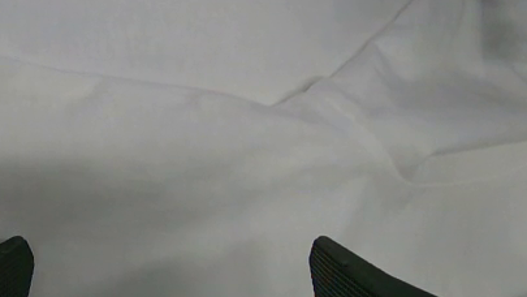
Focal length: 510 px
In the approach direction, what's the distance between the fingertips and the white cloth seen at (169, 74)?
65 mm
